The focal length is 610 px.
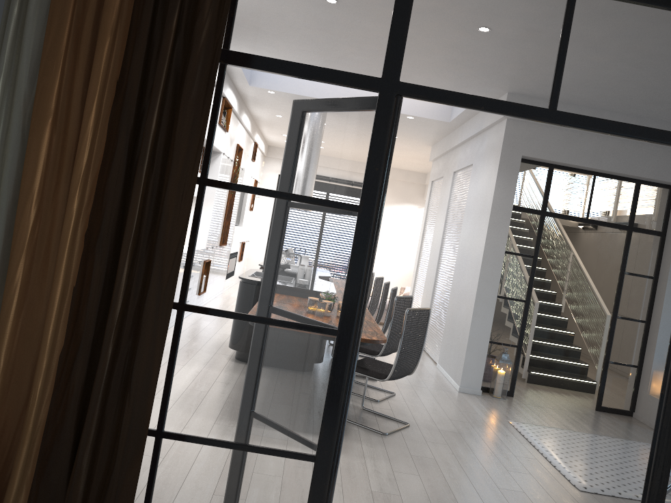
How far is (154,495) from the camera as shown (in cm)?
248

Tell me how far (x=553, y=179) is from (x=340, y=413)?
5.27m

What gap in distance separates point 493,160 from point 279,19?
16.3ft

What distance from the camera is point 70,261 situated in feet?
6.95

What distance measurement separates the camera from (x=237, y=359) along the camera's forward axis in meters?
2.47

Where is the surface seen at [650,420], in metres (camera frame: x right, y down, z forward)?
(3.46, 1.85, 6.67)

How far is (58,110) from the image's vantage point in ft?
6.98

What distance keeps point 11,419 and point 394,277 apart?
13220 millimetres

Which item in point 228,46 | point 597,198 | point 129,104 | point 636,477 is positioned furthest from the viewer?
point 597,198

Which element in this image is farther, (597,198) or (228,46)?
(597,198)

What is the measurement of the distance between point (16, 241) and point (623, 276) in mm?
6560

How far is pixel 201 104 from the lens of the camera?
2070 millimetres

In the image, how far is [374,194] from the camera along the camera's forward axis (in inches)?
96.5

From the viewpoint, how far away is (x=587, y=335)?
850 cm

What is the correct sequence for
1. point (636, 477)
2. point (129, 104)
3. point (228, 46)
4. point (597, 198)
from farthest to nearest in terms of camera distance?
point (597, 198)
point (636, 477)
point (228, 46)
point (129, 104)

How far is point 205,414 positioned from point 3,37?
1.60 metres

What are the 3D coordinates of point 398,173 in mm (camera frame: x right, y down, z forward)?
(1548, -1946, 14951)

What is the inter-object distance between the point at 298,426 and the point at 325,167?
106 centimetres

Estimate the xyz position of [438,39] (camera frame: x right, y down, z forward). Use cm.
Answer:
(42, -86, 245)

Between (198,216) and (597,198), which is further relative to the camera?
(597,198)

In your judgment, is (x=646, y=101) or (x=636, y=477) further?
(x=636, y=477)

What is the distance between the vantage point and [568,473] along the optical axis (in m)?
4.57

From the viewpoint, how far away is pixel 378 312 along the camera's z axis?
7.28 metres
